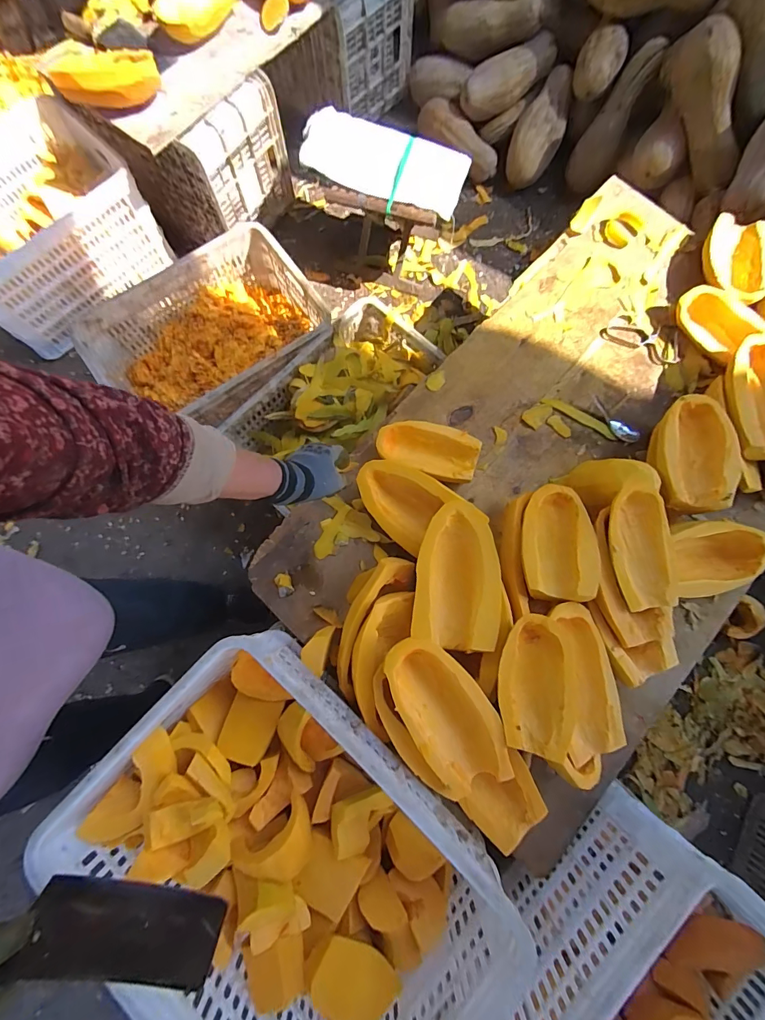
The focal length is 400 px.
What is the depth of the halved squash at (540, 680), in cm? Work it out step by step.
Edge pixels: (538, 614), (538, 757)
True size ≈ 20.5 cm
Size in the image = 757 - 614 = 143 px
Depth = focal length × true size / size in the image = 400 × 20.5 / 143 = 57.3 cm
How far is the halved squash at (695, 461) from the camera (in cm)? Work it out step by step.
Edge pixels: (693, 394), (693, 514)
True size ≈ 21.0 cm
Size in the image = 514 - 394 = 120 px
Depth = focal length × true size / size in the image = 400 × 21.0 / 120 = 70.0 cm
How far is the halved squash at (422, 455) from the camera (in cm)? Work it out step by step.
Edge pixels: (378, 432), (476, 464)
True size ≈ 19.7 cm
Size in the image = √((476 - 378)² + (464 - 432)²) = 103 px
Depth = focal length × true size / size in the image = 400 × 19.7 / 103 = 76.5 cm
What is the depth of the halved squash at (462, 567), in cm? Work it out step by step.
Edge pixels: (462, 500), (450, 650)
True size ≈ 23.5 cm
Size in the image = √((462 - 450)² + (650 - 500)²) = 150 px
Depth = focal length × true size / size in the image = 400 × 23.5 / 150 = 62.7 cm
